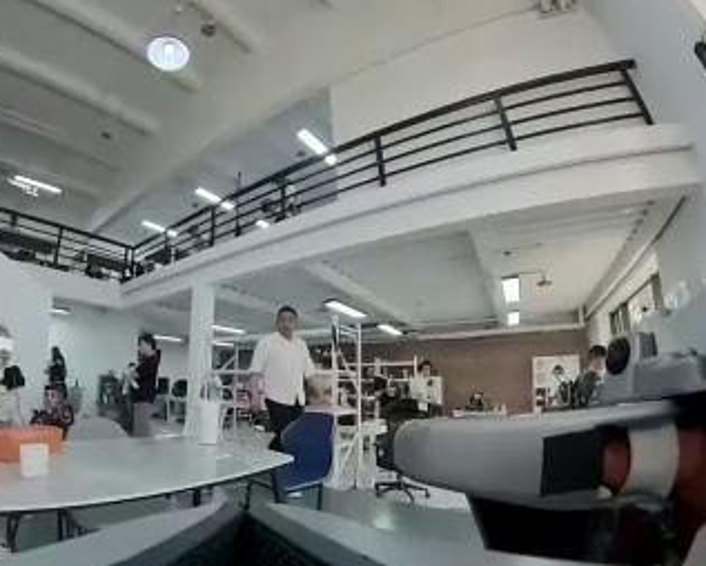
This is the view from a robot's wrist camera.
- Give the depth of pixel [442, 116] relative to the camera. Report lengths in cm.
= 347.4
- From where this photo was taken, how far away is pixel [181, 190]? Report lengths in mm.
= 7617
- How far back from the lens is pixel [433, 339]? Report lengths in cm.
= 802.4
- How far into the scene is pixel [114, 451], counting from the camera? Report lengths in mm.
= 862
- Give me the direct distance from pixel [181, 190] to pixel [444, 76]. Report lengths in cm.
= 654.7
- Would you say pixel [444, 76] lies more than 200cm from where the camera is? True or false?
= true
